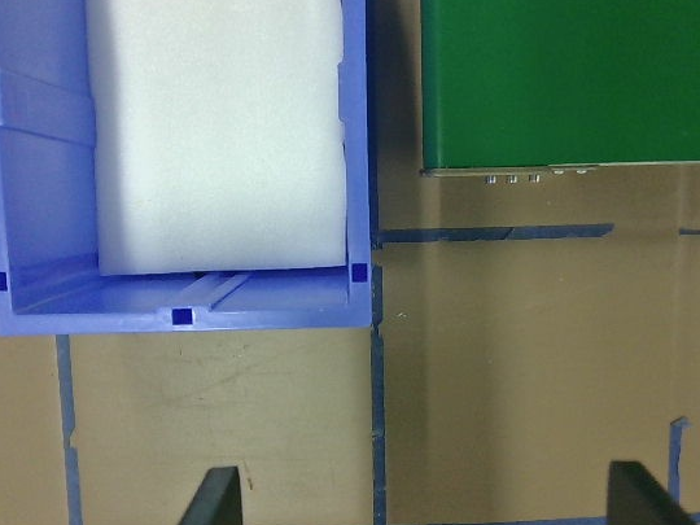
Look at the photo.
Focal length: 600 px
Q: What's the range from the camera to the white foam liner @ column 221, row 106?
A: 41.7 centimetres
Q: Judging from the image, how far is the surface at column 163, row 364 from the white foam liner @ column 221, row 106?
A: 20.1 centimetres
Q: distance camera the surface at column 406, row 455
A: 47.6 centimetres
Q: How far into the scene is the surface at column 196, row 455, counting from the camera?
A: 47.9 centimetres
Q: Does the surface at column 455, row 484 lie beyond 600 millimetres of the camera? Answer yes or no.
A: No
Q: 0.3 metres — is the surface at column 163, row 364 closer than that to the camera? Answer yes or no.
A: No
